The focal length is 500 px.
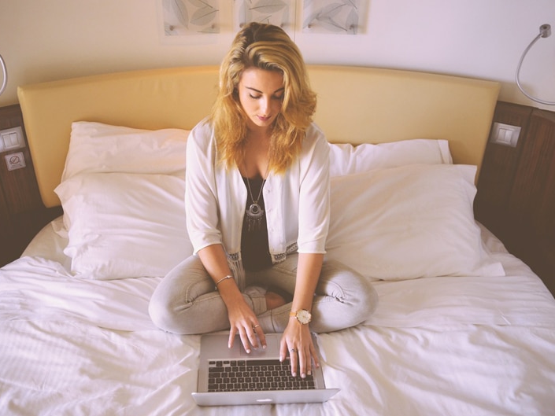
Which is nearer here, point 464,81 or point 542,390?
point 542,390

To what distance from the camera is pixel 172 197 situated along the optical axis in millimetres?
1892

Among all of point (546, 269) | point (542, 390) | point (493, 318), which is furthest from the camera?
point (546, 269)

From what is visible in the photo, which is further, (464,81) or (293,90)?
(464,81)

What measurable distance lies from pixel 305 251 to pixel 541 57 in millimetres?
1341

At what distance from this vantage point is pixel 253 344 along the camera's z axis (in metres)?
1.45

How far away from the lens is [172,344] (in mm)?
1479

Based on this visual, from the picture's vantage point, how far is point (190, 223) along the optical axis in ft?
5.27

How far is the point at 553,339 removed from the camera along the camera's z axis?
4.97ft

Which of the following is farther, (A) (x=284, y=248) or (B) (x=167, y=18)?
(B) (x=167, y=18)

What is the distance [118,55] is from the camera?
6.92 feet

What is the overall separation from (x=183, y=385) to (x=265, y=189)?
63cm

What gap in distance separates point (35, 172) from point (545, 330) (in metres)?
2.00

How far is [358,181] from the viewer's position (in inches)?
76.8

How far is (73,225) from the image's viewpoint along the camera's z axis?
183 cm

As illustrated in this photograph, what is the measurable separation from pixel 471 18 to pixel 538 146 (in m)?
0.60

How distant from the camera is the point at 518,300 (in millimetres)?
1672

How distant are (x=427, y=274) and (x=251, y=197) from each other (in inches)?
27.3

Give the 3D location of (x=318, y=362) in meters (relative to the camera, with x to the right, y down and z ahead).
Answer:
(0.12, 0.44, 1.42)

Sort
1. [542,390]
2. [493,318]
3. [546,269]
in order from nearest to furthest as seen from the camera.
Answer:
[542,390] → [493,318] → [546,269]

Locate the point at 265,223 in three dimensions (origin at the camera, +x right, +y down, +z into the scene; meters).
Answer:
(-0.04, 0.05, 1.65)

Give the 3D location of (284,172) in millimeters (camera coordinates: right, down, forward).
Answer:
(22, -112, 1573)

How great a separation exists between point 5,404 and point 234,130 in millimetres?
960
